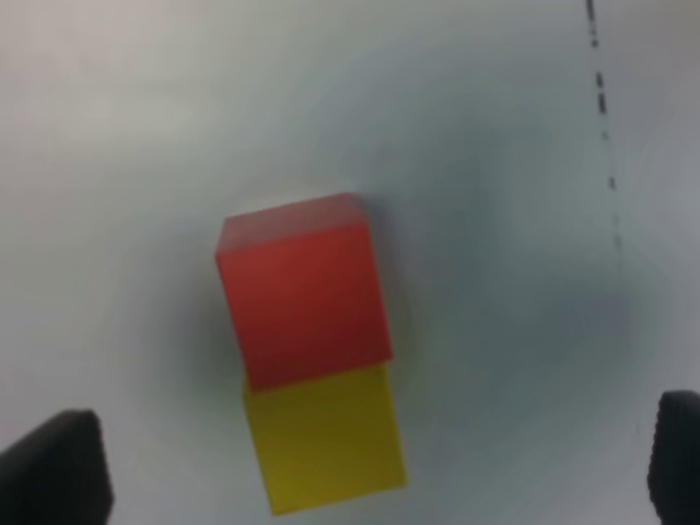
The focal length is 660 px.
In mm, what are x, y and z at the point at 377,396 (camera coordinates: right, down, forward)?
(8, 41, 205)

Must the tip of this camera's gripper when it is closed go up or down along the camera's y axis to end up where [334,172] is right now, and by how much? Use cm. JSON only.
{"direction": "up", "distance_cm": 6.1}

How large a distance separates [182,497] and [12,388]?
0.07 meters

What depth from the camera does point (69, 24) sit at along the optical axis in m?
0.20

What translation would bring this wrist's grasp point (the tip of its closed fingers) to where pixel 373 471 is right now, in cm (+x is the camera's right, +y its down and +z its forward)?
(0.4, 3.5, 9.0)

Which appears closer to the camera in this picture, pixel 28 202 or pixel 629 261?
pixel 28 202

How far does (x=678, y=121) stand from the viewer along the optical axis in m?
0.25

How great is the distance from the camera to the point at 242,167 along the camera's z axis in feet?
0.72

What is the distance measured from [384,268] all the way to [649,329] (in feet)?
0.38

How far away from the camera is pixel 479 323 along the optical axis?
0.26 metres

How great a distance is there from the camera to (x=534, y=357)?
0.874ft

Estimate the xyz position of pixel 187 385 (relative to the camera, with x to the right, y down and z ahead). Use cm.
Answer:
(-6.0, 4.4, 24.3)

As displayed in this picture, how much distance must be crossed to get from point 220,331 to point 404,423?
8.1 centimetres

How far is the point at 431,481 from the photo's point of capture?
0.891 feet

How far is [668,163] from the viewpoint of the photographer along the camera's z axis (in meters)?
0.26

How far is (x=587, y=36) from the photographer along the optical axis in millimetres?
235

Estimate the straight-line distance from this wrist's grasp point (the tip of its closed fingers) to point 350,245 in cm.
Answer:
7.5

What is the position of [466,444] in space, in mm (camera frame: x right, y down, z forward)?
(46, 73, 270)

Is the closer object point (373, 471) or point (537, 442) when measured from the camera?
point (373, 471)

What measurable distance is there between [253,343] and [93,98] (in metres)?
0.09

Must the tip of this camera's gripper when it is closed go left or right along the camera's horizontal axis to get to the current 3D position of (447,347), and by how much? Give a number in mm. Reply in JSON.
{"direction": "right", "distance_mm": 35}

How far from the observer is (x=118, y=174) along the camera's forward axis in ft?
0.70

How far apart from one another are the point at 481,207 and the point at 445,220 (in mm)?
15

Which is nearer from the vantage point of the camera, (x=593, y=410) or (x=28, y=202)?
(x=28, y=202)

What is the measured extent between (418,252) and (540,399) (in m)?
0.08
